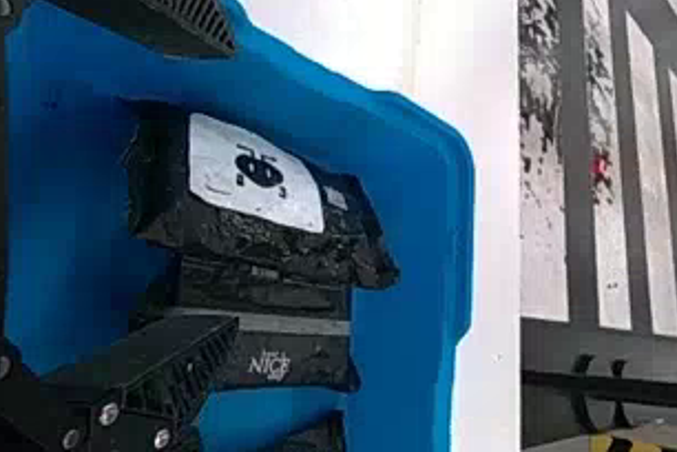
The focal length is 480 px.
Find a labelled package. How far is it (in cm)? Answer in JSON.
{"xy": [255, 187], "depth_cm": 22.6}
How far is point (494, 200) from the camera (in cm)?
45.3
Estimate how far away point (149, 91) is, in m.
0.231
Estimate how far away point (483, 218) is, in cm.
43.3
